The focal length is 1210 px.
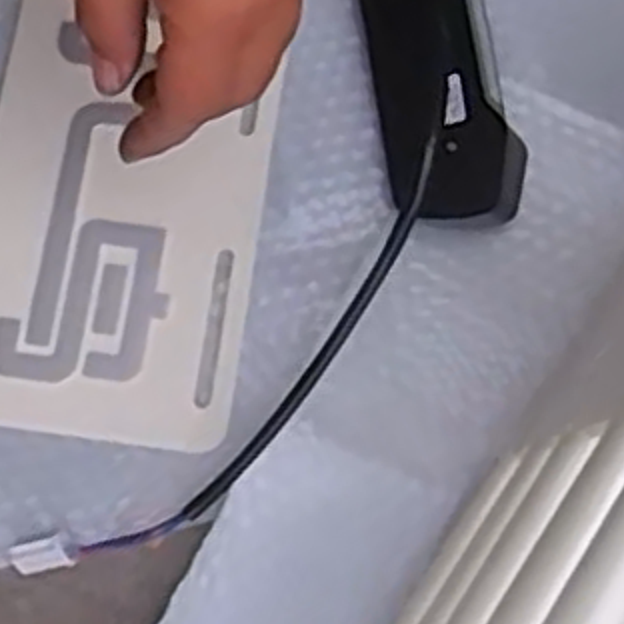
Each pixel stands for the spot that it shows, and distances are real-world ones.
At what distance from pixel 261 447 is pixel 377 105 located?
0.15 meters

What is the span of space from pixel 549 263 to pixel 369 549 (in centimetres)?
13.8

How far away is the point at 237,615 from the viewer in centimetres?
47.3

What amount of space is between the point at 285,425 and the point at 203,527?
0.05 meters

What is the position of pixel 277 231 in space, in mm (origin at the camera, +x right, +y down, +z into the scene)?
(-15, -34, 508)

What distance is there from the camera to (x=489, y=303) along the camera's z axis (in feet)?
1.65

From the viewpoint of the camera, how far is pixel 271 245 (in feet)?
1.66

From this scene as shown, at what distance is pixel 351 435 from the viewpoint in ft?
1.59

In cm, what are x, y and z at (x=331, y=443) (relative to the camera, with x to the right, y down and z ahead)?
(0.8, 5.1, 48.1)

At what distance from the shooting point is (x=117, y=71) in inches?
15.31

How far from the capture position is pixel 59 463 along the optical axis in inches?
19.28

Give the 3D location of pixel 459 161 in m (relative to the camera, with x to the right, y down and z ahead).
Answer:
(0.060, -0.061, 0.487)

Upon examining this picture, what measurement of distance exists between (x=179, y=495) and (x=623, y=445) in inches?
8.75

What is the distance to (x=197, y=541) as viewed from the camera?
476mm

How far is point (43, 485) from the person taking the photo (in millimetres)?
488

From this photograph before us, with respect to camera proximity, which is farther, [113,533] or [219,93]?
[113,533]

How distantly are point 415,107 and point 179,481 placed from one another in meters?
0.18

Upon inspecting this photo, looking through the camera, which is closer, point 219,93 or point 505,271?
point 219,93

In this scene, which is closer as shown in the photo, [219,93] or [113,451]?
[219,93]

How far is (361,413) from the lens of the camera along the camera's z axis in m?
0.49

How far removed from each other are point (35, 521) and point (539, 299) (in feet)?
0.72
